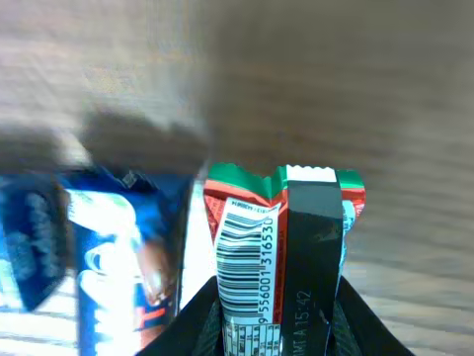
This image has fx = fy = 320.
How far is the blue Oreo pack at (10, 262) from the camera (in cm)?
9.1
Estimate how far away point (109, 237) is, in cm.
8.9
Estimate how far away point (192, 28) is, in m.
0.092
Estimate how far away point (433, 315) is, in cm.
12.1
